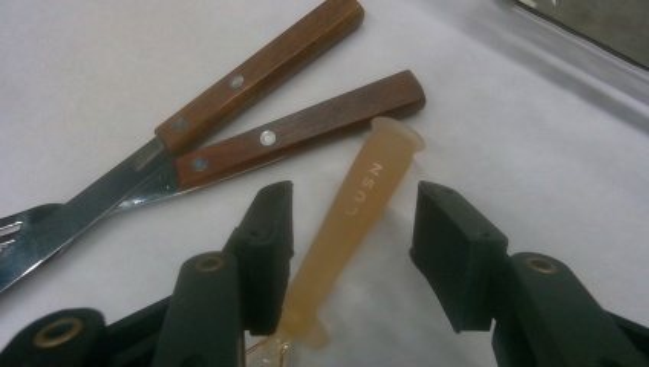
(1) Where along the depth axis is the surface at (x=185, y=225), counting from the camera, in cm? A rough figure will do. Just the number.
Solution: 13
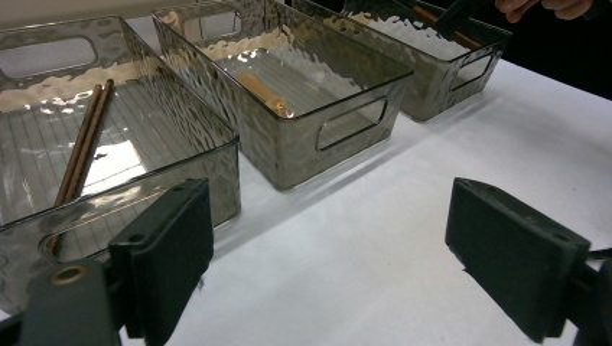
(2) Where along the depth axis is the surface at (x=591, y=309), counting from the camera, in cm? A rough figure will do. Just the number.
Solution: 6
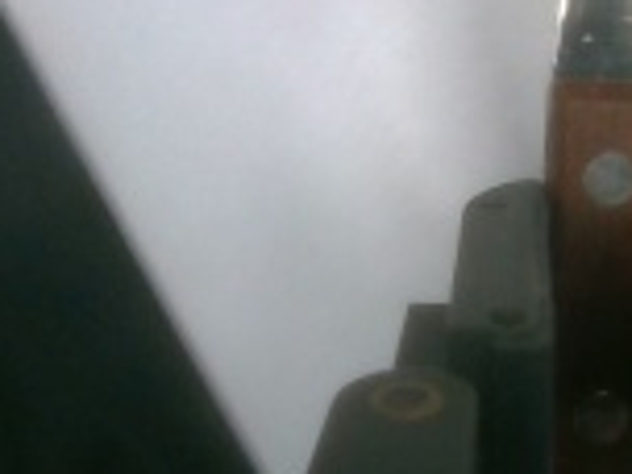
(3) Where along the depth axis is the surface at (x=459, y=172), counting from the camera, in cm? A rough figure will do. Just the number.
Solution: 14
